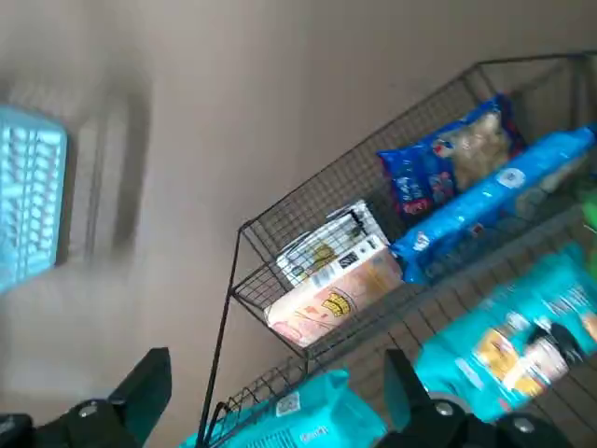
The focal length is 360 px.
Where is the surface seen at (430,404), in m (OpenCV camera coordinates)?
(0.036, 0.049, 0.098)

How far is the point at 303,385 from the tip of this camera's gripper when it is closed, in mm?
89

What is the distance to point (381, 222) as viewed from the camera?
56.6cm

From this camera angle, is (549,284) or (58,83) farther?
(58,83)

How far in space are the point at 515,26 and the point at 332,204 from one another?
361 millimetres

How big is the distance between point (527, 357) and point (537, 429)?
13.3 cm

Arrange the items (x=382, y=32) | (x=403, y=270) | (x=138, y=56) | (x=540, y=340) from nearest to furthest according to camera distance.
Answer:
1. (x=540, y=340)
2. (x=403, y=270)
3. (x=382, y=32)
4. (x=138, y=56)

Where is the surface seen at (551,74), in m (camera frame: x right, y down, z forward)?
(0.360, -0.217, 0.512)

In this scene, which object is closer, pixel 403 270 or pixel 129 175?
pixel 403 270

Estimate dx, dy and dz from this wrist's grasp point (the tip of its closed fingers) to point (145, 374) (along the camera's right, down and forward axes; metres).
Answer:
(-0.042, -0.006, -0.038)

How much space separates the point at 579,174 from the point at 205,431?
410mm

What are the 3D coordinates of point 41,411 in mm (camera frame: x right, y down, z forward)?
(-495, 355, 687)

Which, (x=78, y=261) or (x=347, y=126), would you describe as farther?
(x=78, y=261)

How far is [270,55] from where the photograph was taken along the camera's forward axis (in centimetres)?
54.2

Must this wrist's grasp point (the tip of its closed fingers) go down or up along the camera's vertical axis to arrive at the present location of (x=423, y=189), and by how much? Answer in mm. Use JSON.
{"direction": "up", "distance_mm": 105}

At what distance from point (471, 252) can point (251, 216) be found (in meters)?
0.335

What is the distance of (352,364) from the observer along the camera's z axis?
0.616 meters

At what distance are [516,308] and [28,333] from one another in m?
0.788

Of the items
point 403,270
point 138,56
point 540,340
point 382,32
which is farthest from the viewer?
point 138,56

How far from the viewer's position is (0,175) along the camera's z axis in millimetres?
464

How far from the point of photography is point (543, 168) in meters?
0.347

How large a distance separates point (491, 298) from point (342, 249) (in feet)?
1.016

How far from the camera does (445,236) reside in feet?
1.194

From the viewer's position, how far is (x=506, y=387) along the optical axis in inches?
7.86

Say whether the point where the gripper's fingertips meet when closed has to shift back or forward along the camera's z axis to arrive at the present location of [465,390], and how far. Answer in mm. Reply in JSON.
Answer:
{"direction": "forward", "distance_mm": 47}

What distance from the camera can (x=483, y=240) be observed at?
1.228ft

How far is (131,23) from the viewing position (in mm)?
550
